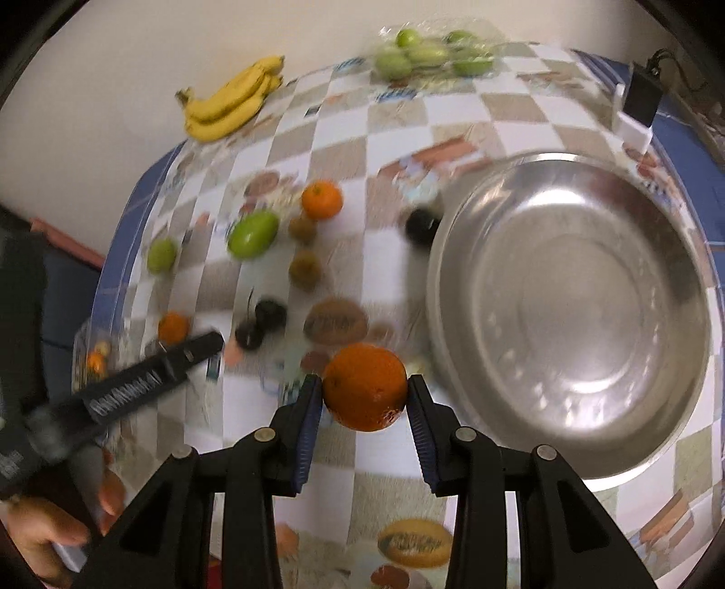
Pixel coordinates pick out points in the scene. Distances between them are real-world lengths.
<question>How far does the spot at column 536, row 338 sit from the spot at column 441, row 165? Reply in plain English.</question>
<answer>The distance separating the spot at column 441, row 165 and the spot at column 536, row 338 is roughly 0.164 m.</answer>
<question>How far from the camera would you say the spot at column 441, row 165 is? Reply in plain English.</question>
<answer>Relative to the camera, the spot at column 441, row 165 sits at a depth of 0.214 m.</answer>
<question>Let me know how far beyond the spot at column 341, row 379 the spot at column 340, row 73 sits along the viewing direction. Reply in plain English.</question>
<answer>Along the optical axis, the spot at column 340, row 73 is offset behind the spot at column 341, row 379 by 0.213 m.</answer>
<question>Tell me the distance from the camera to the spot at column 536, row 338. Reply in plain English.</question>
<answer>Measured from the camera, the spot at column 536, row 338 is 0.157 m away.</answer>
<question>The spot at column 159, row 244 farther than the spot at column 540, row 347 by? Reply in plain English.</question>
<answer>The additional distance from the camera to the spot at column 159, row 244, beyond the spot at column 540, row 347, is 0.142 m.</answer>
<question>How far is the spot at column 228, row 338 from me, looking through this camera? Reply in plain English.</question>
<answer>In camera coordinates, the spot at column 228, row 338 has a depth of 0.244 m.</answer>
